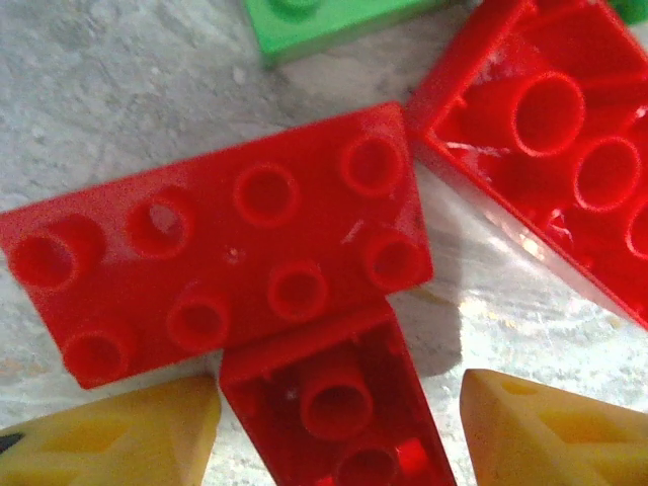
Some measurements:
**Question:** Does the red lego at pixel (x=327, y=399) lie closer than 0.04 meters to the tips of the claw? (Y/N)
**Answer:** Y

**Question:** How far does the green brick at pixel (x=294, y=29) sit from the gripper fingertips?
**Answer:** 0.075 meters.

